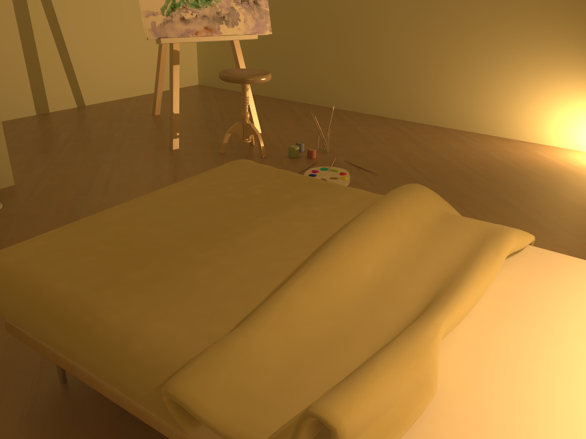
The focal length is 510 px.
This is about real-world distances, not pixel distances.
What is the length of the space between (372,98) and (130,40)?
7.93ft

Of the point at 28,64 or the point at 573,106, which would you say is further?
the point at 28,64

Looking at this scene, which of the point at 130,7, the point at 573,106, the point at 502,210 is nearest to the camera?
the point at 502,210

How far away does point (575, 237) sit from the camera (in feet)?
8.27

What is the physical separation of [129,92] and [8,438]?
4.30 m

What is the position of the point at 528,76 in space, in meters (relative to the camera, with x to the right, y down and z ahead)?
(1.83, -1.11, 3.95)

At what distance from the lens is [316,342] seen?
3.43 ft

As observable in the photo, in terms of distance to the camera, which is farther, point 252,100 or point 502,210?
point 252,100

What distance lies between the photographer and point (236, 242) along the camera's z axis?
4.70 feet

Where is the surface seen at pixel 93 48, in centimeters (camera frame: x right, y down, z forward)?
(-182, -156, 464)

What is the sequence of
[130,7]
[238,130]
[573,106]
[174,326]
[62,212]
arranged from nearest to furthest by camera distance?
[174,326], [62,212], [238,130], [573,106], [130,7]

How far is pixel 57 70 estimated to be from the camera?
173 inches

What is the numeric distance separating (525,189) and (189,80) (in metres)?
3.94

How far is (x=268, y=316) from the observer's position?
3.39 feet

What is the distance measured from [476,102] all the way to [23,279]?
3.87 meters

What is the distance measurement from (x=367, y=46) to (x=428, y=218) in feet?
11.0

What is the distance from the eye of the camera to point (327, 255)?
125 cm

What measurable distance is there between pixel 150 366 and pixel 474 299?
0.72 m

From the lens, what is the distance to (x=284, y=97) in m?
5.27

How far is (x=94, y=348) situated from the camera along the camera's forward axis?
106 cm

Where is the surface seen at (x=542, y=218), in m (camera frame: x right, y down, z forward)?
(1.34, 0.00, 2.72)

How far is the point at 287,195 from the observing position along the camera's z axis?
177 cm
